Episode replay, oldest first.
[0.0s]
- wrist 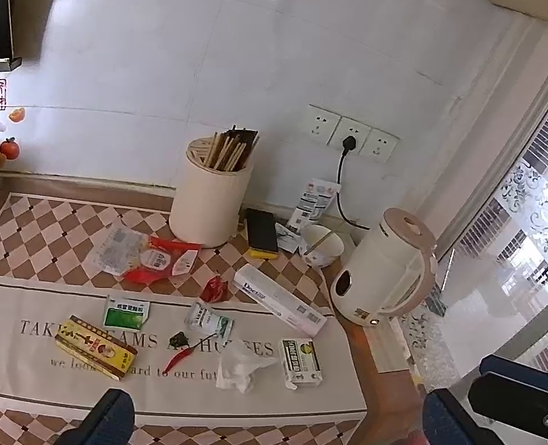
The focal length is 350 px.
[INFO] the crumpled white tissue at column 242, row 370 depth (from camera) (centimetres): 52
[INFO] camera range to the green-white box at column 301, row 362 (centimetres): 58
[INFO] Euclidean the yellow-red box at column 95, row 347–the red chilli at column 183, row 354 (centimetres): 15
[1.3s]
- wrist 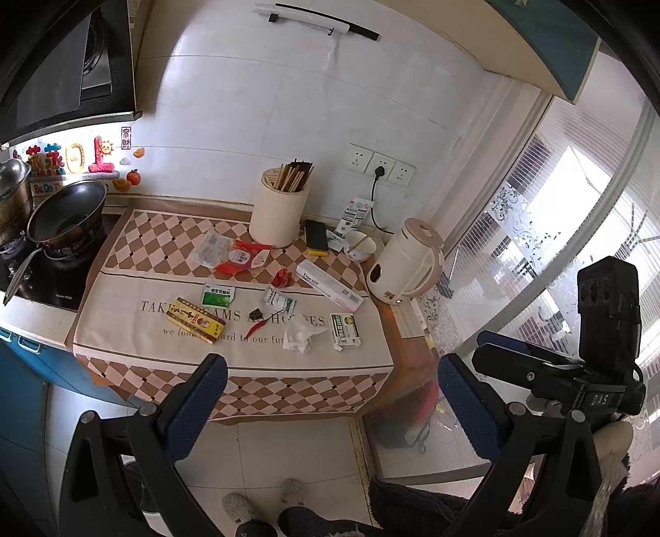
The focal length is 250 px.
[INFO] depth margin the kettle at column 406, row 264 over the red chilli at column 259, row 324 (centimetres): 10
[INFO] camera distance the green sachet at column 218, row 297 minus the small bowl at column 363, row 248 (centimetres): -26
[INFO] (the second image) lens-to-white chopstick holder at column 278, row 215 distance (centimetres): 65
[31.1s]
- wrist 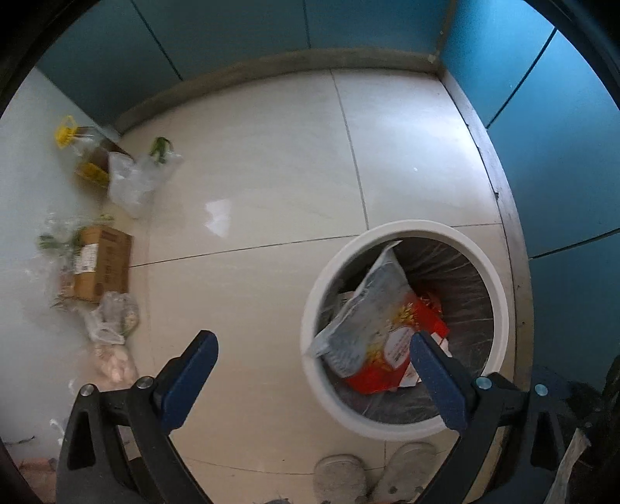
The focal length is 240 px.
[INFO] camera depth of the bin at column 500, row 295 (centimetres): 20
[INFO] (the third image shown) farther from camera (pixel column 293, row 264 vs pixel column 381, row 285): pixel column 293, row 264
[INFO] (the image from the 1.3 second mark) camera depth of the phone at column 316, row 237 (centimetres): 81
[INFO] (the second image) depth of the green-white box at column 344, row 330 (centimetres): 62
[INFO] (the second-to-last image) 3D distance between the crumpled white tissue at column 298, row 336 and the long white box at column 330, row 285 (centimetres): 18
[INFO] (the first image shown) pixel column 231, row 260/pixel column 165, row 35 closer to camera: pixel column 165, row 35
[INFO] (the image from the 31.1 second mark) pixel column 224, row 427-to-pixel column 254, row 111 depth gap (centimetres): 13
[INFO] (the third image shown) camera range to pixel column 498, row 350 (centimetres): 19
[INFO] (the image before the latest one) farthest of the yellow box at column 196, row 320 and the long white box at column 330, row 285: long white box
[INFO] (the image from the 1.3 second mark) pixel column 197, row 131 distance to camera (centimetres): 54
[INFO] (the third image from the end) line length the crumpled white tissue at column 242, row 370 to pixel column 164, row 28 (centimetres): 65
